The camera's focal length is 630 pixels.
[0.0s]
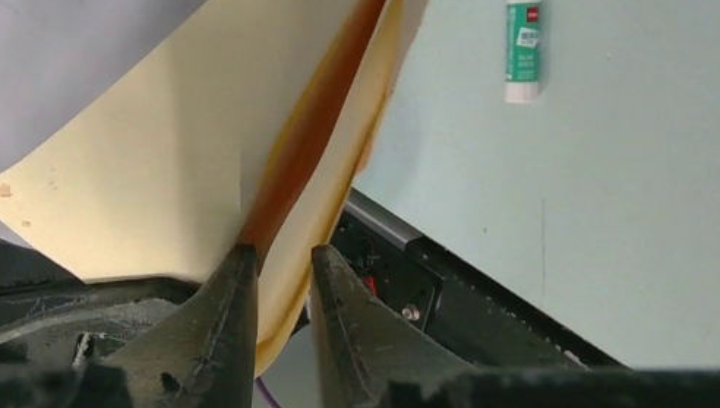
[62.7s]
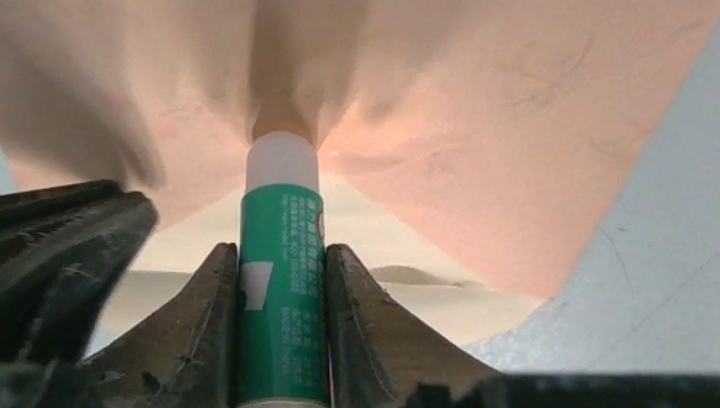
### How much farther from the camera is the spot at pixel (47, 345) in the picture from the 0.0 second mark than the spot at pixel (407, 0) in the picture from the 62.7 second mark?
2.6 cm

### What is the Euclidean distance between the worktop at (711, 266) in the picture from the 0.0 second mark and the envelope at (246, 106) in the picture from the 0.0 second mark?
31.9 cm

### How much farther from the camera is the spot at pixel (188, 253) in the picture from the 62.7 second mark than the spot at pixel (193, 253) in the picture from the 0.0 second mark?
5.6 cm

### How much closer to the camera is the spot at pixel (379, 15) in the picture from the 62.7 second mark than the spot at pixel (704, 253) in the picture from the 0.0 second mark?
22.9 cm

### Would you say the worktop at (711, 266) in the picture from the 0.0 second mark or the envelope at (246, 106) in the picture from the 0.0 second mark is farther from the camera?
the worktop

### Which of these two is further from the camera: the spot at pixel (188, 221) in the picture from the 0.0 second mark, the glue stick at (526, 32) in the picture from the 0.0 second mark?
the glue stick at (526, 32) in the picture from the 0.0 second mark

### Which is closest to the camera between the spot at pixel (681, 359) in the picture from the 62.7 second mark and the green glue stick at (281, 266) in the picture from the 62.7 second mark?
the green glue stick at (281, 266) in the picture from the 62.7 second mark

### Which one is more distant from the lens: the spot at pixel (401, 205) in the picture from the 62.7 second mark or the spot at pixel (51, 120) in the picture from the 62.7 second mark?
the spot at pixel (401, 205) in the picture from the 62.7 second mark

